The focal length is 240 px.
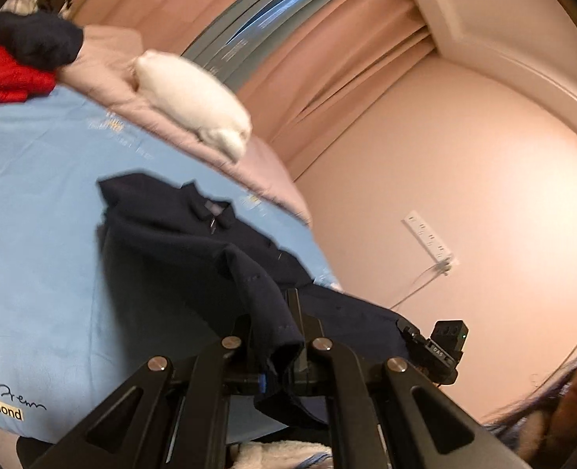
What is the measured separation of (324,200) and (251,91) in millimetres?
837

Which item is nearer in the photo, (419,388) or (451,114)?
(419,388)

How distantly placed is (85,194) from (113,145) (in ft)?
0.70

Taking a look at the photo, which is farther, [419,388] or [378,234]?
[378,234]

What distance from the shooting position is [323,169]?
1647 millimetres

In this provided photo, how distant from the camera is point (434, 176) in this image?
111.7 cm

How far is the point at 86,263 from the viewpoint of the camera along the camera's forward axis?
23.5 centimetres

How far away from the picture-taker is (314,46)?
112.4 cm

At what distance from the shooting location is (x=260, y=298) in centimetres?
9.5

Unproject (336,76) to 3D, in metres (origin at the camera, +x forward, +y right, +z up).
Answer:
(1.315, 0.329, 1.037)

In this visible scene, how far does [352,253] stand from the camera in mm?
1315

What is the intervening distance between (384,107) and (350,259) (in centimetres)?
110.1

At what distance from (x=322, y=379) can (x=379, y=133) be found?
1643 millimetres

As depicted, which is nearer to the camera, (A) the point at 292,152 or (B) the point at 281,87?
(B) the point at 281,87

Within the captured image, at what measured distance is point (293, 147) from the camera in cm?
160.9

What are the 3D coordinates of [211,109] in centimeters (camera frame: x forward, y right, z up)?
(66.5, -24.2, 40.0)

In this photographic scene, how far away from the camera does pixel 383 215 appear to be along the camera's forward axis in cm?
126.2
